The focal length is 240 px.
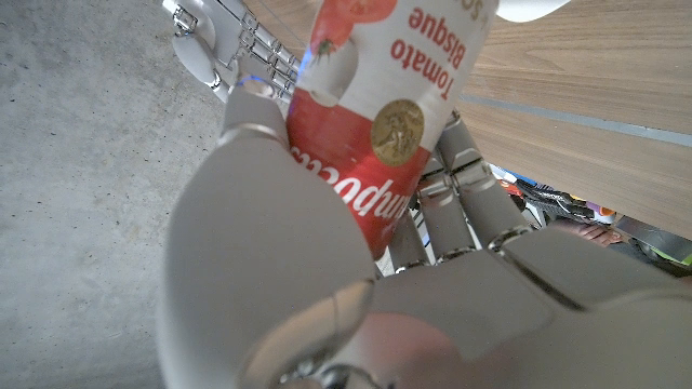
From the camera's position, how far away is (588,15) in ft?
0.602

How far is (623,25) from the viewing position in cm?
17.6

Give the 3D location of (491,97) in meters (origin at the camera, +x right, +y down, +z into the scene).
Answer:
(0.210, -0.145, 0.348)

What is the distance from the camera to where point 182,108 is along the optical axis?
0.735 metres

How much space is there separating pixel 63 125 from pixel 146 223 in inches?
12.37

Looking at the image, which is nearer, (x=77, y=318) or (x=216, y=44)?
(x=216, y=44)

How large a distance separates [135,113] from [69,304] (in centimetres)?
61.9

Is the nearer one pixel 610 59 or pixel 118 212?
pixel 610 59

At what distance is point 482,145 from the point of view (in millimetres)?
511

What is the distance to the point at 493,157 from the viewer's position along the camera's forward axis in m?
0.536

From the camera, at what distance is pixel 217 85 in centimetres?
36.2

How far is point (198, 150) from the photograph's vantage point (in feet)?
2.646

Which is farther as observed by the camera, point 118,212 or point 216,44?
point 118,212

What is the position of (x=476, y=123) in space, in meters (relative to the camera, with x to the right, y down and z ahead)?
(0.241, -0.142, 0.447)

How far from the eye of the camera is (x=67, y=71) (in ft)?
1.906

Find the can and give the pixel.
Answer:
(377,119)

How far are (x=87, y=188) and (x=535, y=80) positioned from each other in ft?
3.436

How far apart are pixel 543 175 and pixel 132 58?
1.014m
